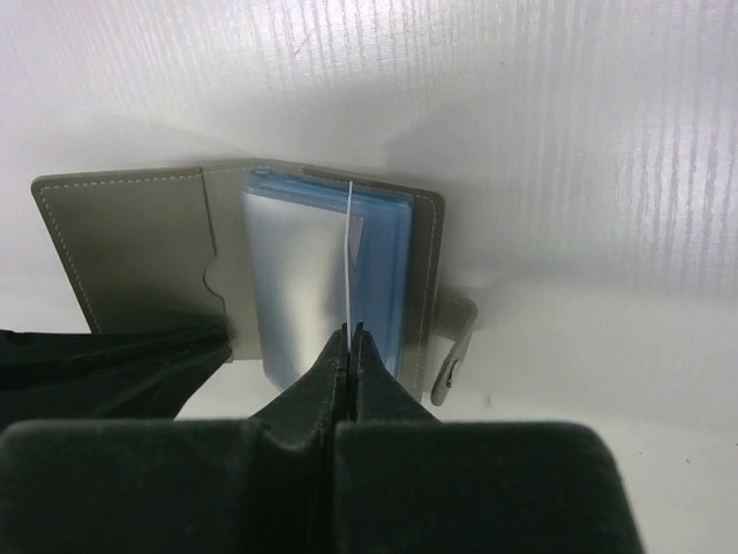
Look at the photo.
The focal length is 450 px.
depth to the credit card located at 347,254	0.161 m.
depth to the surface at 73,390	0.152 m.
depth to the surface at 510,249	0.164 m.
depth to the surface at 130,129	0.201 m.
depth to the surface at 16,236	0.271 m.
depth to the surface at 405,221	0.153 m.
